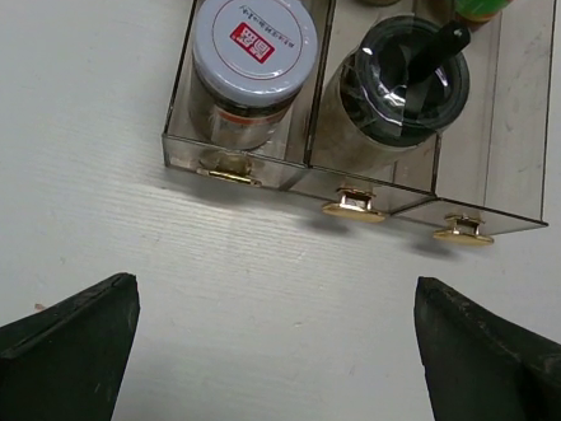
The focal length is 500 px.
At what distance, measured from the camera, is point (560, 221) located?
38.7 centimetres

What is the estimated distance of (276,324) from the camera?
324 mm

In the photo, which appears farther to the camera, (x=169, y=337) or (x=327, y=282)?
(x=327, y=282)

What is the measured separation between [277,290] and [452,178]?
0.514 feet

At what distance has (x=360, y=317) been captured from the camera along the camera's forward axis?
33.7 centimetres

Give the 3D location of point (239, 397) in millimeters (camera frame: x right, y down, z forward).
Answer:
(-26, 118, 311)

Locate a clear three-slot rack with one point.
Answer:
[505,136]

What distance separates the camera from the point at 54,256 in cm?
30.1

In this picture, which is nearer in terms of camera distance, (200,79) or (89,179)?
(200,79)

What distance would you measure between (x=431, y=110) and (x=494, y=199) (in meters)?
0.165

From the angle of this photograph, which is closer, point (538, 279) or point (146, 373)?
point (146, 373)

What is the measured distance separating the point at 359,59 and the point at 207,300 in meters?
0.172

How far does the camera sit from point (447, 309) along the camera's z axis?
0.116 m

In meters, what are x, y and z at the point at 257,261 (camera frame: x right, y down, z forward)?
(-0.015, 0.034, 0.328)

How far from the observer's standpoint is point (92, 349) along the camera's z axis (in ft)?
0.379

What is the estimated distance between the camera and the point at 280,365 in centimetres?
32.0

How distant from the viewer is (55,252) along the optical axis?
0.987 ft

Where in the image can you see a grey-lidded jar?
(253, 38)

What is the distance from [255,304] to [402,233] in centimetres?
11.7
